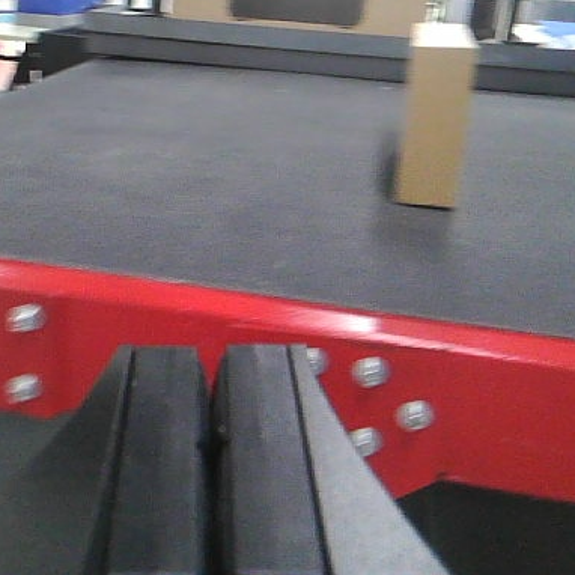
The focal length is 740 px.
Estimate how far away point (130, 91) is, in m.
1.042
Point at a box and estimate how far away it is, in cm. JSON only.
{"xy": [443, 60], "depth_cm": 59.1}
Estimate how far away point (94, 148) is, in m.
0.761
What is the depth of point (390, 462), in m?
0.425
